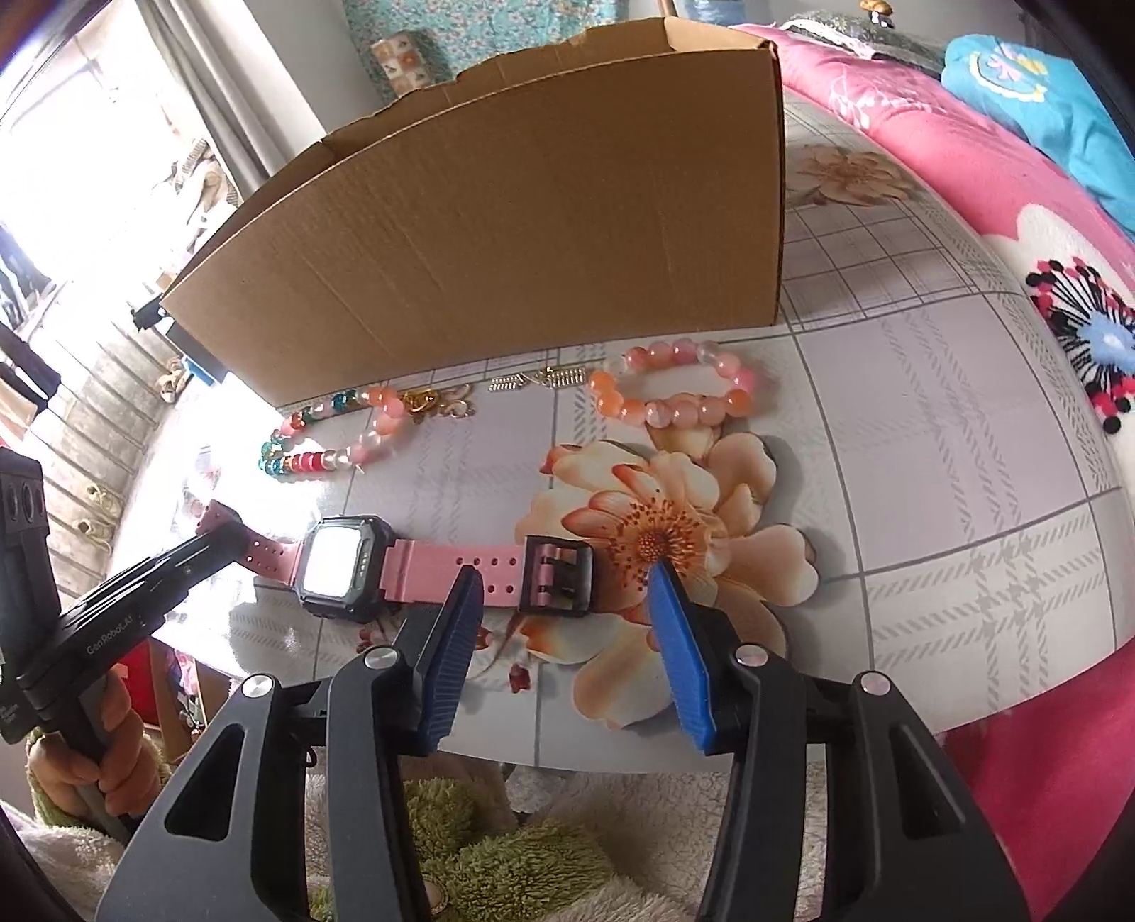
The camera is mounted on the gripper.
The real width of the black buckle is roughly 0.8 inches.
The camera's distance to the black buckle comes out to 5.1 inches.
